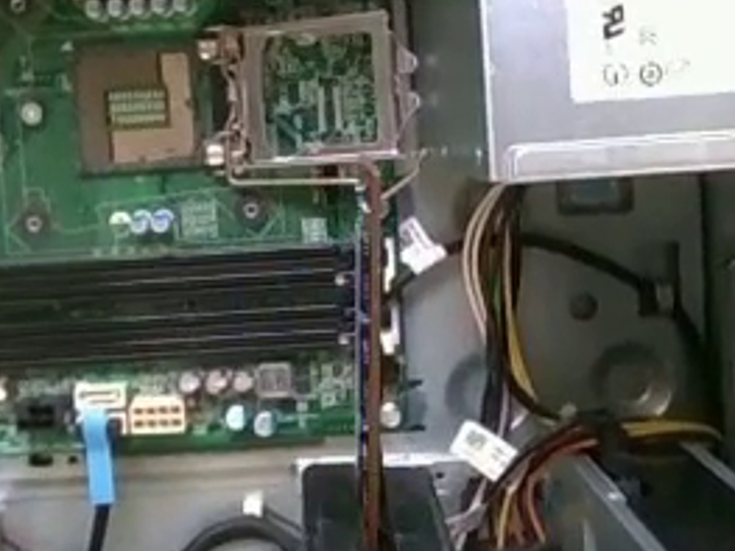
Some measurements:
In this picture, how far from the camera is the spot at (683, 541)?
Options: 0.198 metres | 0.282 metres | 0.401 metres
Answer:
0.282 metres
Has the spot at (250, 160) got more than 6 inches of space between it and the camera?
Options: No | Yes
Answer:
Yes
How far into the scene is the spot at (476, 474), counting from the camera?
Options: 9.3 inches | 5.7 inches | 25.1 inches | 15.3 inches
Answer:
15.3 inches
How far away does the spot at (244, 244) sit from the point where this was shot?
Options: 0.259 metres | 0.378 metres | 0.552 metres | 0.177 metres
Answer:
0.378 metres
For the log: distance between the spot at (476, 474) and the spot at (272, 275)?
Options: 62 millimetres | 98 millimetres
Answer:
98 millimetres
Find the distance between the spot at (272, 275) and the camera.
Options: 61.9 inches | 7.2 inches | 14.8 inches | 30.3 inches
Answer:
14.8 inches
